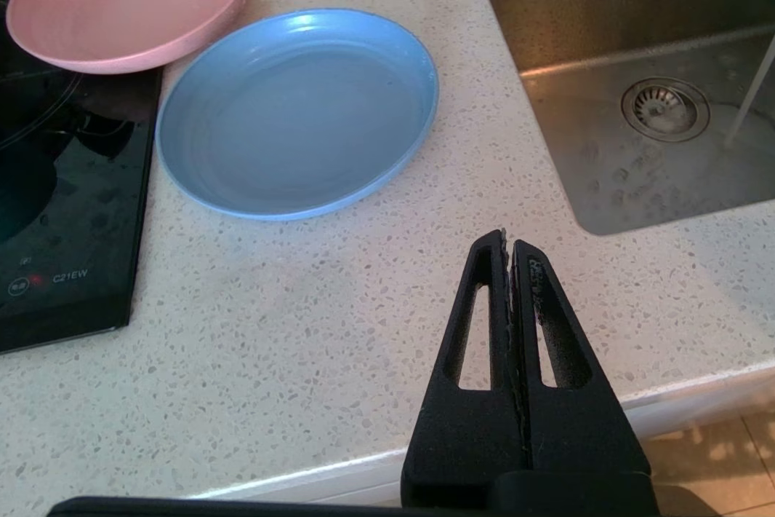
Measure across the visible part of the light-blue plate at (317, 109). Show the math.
True size ≈ 19.7 cm
Opposite edges: (158, 150), (437, 80)
Size in pixels = √((437 - 158)² + (150 - 80)²) = 288 px
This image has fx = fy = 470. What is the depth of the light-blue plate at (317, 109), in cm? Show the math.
Depth = focal length · true size / size in pixels = 470 · 19.7 / 288 = 32.1 cm
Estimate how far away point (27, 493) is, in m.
0.241
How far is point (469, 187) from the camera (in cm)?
31.3
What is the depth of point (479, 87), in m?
0.350
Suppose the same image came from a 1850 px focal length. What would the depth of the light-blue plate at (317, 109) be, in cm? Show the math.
Depth = focal length · true size / size in pixels = 1850 · 19.7 / 288 = 126.5 cm
